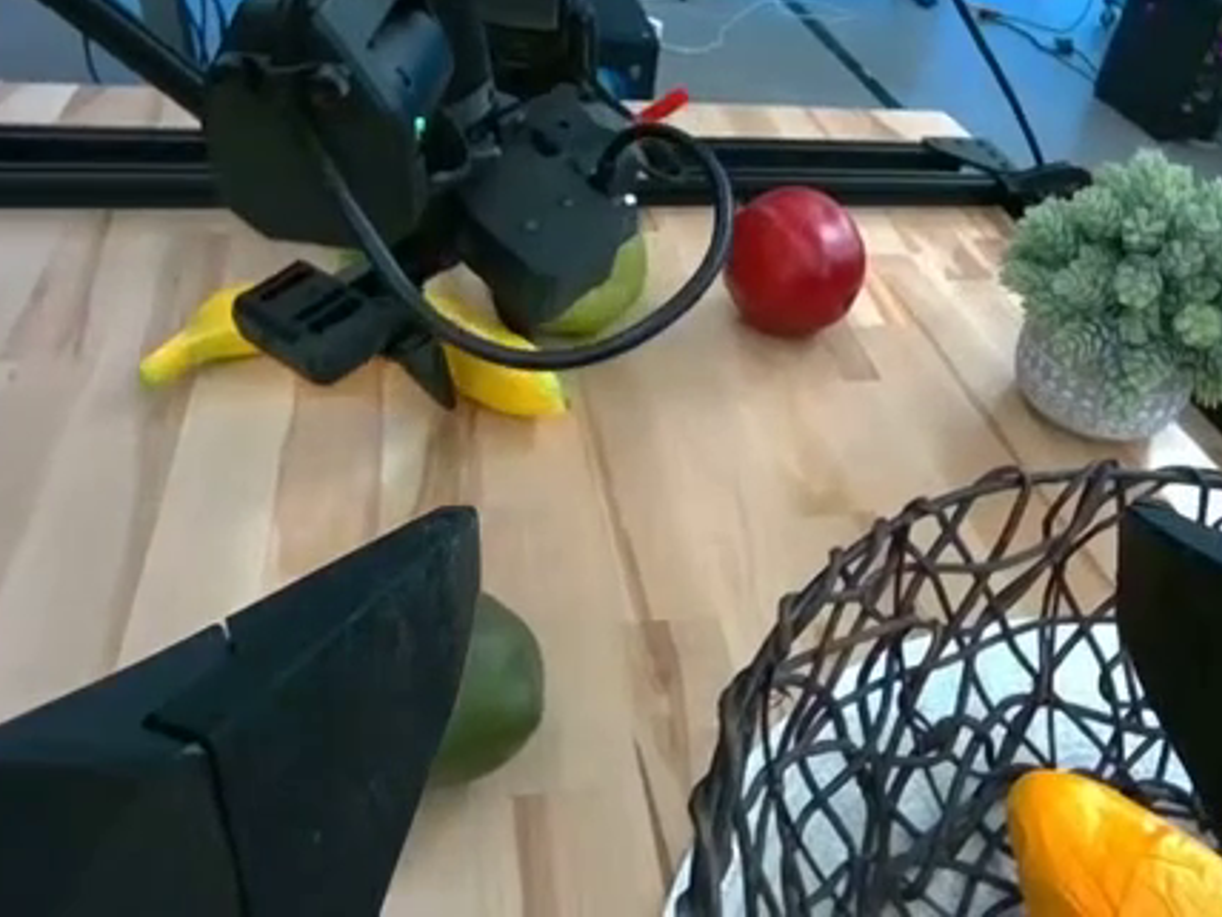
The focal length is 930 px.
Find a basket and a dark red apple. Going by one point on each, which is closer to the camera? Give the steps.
Basket: at (940, 678), depth: about 31.6 cm
Dark red apple: at (795, 275), depth: about 50.2 cm
Compare the depths: 31.6 < 50.2
Closer: basket
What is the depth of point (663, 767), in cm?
32.2
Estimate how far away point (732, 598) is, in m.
0.39
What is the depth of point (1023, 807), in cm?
26.7
